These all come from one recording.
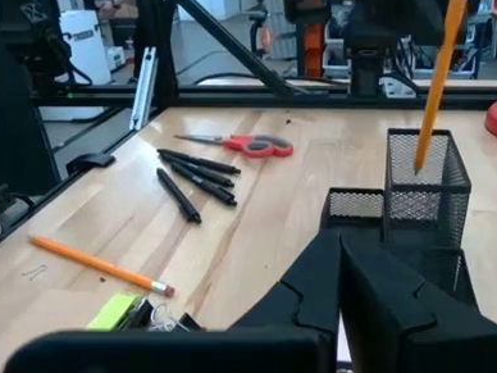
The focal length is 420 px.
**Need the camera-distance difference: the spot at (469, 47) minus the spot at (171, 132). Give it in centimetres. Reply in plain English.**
Taking the spot at (171, 132) as the reference, the spot at (469, 47) is farther away by 129.7 centimetres.

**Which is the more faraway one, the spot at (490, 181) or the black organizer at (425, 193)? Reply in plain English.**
Of the spot at (490, 181) and the black organizer at (425, 193), the one with the larger depth is the spot at (490, 181).

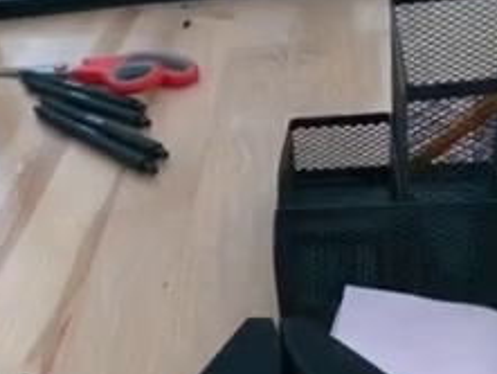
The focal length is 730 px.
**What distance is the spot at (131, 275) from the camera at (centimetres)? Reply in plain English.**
Measured from the camera, the spot at (131, 275) is 35.7 centimetres away.

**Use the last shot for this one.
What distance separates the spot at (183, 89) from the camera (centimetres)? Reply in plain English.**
The distance between the lens and the spot at (183, 89) is 53.4 centimetres.

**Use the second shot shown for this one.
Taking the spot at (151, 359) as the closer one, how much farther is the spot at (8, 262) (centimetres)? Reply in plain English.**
The extra depth of the spot at (8, 262) over the spot at (151, 359) is 6.9 centimetres.

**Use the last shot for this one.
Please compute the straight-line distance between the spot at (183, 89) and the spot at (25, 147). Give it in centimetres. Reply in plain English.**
The straight-line distance between the spot at (183, 89) and the spot at (25, 147) is 12.2 centimetres.

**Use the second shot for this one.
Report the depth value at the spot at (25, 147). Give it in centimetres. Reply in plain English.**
Measured from the camera, the spot at (25, 147) is 48.6 centimetres away.

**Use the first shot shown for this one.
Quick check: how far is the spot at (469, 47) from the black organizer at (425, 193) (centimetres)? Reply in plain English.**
The 3D distance between the spot at (469, 47) and the black organizer at (425, 193) comes to 210.5 centimetres.

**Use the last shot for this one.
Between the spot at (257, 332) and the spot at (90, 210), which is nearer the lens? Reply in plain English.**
Of the spot at (90, 210) and the spot at (257, 332), nearest the camera position is the spot at (257, 332).

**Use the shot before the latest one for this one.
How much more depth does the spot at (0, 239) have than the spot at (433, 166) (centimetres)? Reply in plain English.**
Taking the spot at (433, 166) as the reference, the spot at (0, 239) is farther away by 9.7 centimetres.

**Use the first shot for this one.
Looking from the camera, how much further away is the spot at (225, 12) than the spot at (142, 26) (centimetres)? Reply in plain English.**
From the viewpoint, the spot at (225, 12) is farther than the spot at (142, 26) by approximately 441.0 centimetres.

